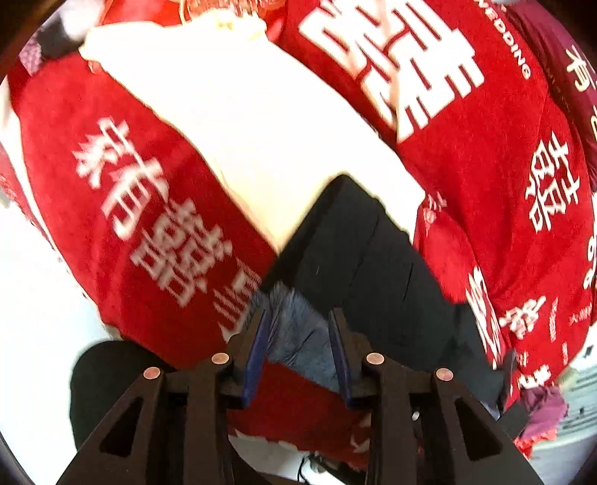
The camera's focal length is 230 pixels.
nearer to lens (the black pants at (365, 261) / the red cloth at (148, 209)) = red cloth
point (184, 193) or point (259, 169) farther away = point (259, 169)
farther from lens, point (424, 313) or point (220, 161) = point (424, 313)
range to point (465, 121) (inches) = 13.7
